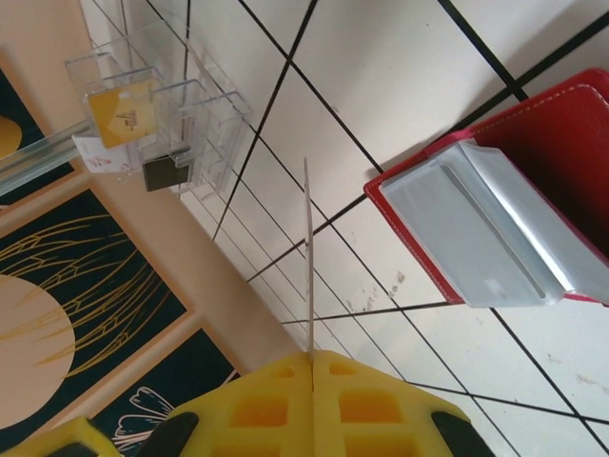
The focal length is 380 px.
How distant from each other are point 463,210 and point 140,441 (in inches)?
27.64

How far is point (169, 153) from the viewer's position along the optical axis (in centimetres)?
38.7

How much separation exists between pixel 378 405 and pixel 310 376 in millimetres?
14

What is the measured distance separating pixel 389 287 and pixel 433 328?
0.049 m

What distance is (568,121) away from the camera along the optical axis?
5.55 inches

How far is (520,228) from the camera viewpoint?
17.8 centimetres

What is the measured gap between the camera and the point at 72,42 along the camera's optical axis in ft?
1.810

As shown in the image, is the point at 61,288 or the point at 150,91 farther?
the point at 61,288

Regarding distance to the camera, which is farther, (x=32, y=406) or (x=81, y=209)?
(x=81, y=209)

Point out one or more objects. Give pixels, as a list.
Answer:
- clear plastic box [160, 115]
- card [307, 248]

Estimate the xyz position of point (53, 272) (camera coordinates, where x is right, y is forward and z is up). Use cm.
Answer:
(-45.5, 67.6, -7.3)

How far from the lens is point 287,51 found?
23.8cm

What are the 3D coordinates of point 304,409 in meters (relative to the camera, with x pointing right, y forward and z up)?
(0.000, 0.063, -0.030)

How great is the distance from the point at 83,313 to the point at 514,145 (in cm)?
73.4

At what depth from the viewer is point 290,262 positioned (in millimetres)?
469

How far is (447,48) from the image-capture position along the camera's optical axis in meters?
0.162

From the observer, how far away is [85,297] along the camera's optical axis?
0.682 m

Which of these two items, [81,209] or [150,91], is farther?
[81,209]
